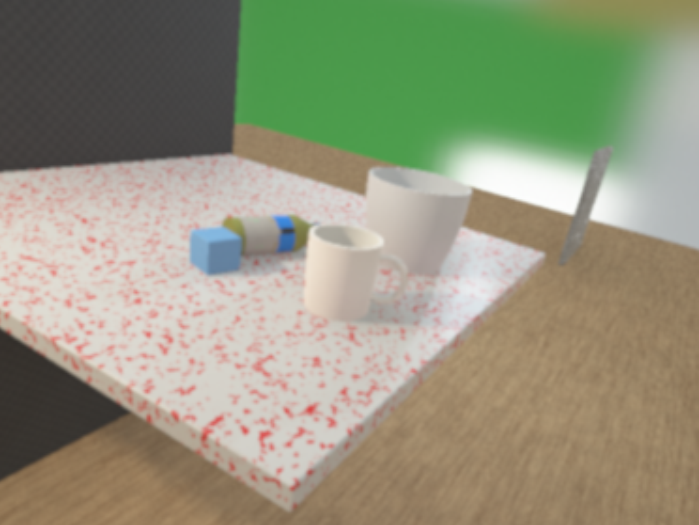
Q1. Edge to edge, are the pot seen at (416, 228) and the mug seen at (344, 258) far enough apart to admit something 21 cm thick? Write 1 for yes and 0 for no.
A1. 0

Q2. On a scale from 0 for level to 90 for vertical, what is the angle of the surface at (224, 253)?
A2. roughly 90 deg

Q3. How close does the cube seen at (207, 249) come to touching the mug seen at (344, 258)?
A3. roughly 12 cm

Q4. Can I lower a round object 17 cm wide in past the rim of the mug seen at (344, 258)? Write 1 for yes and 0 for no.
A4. 0

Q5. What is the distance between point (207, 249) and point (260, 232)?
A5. roughly 10 cm

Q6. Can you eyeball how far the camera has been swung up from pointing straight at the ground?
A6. roughly 69 deg

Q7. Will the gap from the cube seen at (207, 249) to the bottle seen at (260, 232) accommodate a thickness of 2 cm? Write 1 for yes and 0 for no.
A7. 0

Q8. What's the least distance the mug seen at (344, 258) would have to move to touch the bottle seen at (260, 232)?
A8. roughly 13 cm

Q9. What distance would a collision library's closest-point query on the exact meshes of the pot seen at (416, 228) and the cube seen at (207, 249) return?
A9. roughly 22 cm

